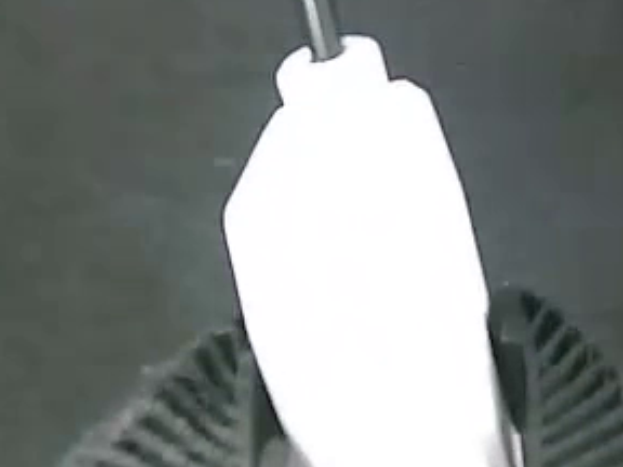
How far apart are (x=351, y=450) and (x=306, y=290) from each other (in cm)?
2.1

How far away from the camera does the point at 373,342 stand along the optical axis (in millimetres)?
110

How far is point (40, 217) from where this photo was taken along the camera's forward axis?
21.4 centimetres

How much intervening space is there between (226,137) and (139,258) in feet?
0.10

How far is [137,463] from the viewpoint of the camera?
98 millimetres

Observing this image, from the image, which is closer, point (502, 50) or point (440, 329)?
point (440, 329)

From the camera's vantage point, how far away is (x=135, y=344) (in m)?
0.22

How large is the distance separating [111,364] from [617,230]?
4.42 inches

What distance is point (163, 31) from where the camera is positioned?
0.684ft

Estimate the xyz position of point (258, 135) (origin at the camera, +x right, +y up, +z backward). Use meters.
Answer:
(-0.011, 0.021, -0.211)

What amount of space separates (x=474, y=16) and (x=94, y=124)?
3.26 inches

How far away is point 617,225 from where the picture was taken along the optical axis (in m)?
0.21

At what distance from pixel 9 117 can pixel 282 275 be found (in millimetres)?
122

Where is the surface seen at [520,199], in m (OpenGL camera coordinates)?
(0.045, 0.007, -0.210)

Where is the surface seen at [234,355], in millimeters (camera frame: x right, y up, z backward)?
(-9, -14, -116)

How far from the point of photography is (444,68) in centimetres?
20.7

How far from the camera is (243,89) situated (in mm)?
209

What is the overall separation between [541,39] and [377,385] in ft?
0.39

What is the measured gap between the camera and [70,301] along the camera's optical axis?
21.6 centimetres
